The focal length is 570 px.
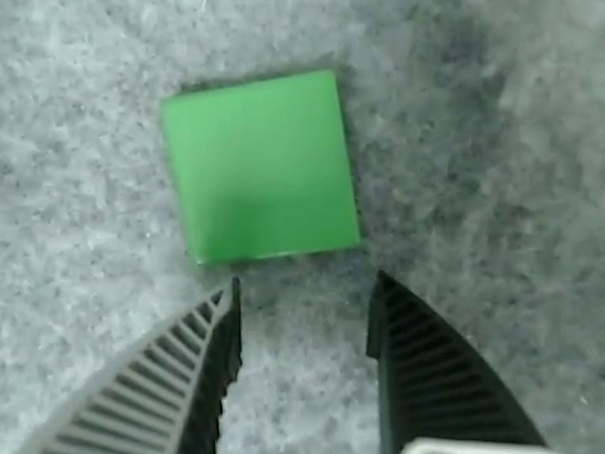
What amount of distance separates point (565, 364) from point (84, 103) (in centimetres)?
11.8

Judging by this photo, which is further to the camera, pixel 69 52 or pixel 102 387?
pixel 69 52

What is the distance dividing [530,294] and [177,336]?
74mm

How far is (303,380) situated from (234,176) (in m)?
0.050

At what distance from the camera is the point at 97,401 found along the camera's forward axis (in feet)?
0.283

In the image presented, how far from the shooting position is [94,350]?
0.131m

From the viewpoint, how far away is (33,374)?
133 mm

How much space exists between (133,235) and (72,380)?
0.123 ft

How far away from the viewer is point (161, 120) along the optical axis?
11.9cm

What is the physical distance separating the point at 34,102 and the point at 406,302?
8.9 cm

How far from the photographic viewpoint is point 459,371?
0.315 feet

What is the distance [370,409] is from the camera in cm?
13.0

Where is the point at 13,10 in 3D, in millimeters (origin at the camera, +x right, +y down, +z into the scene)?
(-61, -45, 118)

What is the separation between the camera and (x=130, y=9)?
11.7 centimetres

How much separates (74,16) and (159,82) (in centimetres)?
2.2

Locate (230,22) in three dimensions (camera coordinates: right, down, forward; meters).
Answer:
(-0.015, -0.042, 0.116)

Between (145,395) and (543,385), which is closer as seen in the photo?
(145,395)

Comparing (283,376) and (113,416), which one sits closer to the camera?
(113,416)

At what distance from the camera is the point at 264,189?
11.2 cm

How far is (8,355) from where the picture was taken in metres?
0.132

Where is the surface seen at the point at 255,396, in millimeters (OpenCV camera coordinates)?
(-11, 39, 131)
